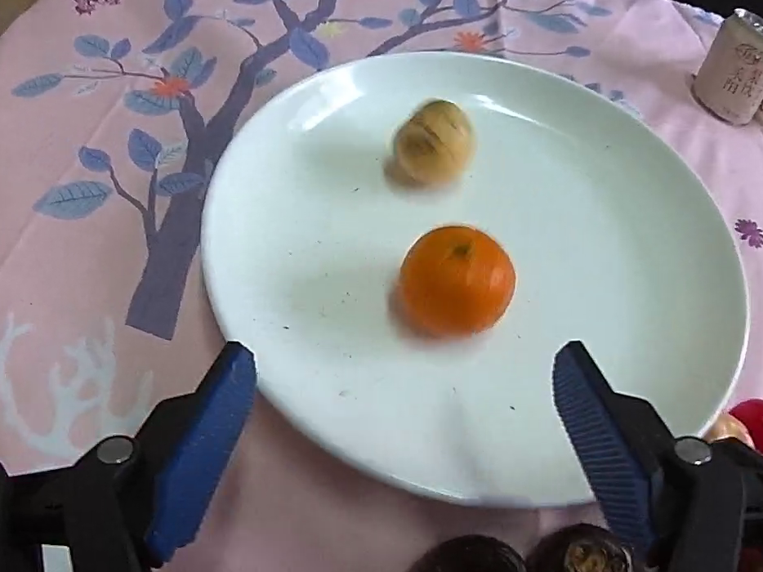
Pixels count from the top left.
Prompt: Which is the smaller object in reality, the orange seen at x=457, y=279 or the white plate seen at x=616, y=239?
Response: orange

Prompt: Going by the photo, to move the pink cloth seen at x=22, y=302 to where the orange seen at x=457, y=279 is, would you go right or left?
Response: right

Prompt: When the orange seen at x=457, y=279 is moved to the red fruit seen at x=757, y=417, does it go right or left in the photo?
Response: right

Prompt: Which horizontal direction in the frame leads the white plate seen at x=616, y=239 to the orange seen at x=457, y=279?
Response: left

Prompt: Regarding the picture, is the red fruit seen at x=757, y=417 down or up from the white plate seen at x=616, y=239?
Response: down

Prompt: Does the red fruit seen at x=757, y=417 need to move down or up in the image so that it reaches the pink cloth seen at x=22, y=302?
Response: up

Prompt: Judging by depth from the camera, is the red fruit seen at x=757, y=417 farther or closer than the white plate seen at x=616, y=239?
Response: closer

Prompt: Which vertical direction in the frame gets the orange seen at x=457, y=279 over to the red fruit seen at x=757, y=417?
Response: down

